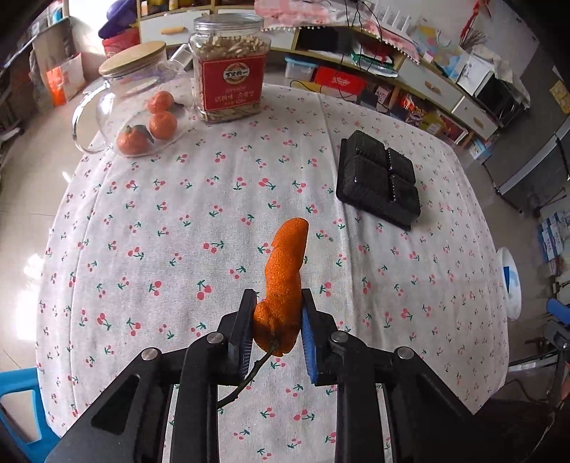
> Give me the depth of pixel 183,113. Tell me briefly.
It's roughly 25.7cm from the lens.
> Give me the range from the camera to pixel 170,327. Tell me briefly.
The depth is 15.9cm.
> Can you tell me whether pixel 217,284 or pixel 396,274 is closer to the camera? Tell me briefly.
Pixel 217,284.
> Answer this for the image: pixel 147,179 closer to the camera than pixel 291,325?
No.
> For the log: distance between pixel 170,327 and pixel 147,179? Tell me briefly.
Around 16.2cm.
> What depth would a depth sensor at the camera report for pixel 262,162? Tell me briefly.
I'd say 24.1cm.
